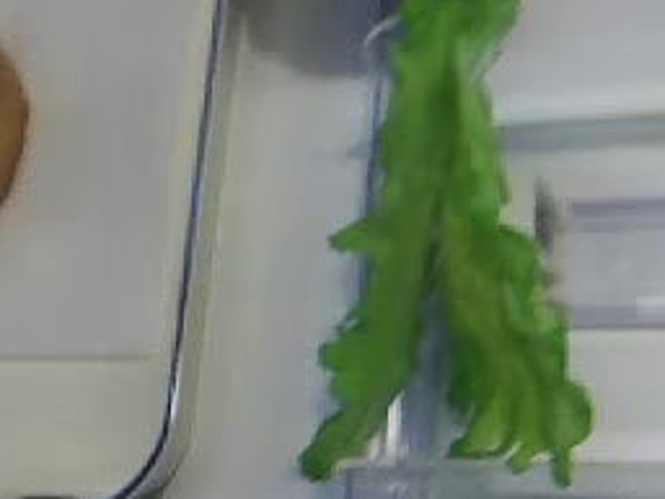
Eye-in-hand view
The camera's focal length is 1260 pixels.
Query: What's the distance to the spot at (37, 195) from the camera position?
(A) 91.4 cm
(B) 25.2 cm
(C) 59.5 cm
(D) 38.7 cm
Result: D
Query: Estimate the distance from the camera to the spot at (596, 190).
(A) 32.7 cm
(B) 48.9 cm
Result: A
Query: The spot at (135, 133) is less than 20 cm from camera, true?
(A) No
(B) Yes
Result: A
Query: Which is farther away in this picture, the spot at (433, 14) or the spot at (205, 3)?
(A) the spot at (205, 3)
(B) the spot at (433, 14)
Result: A
Query: How far from the camera would you say the spot at (567, 42) is?
(A) 34.6 cm
(B) 58.8 cm
(C) 20.4 cm
Result: A
